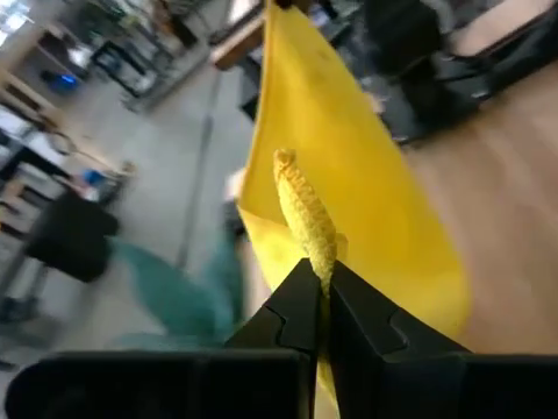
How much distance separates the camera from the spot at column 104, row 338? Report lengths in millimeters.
2565 millimeters
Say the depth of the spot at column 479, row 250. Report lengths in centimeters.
36.6 centimeters
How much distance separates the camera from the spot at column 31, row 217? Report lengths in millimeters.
3378 millimeters
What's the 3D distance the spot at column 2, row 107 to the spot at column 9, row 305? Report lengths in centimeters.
228.9 centimeters
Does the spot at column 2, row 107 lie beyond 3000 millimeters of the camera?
yes
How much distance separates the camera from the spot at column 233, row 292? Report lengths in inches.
11.8 inches
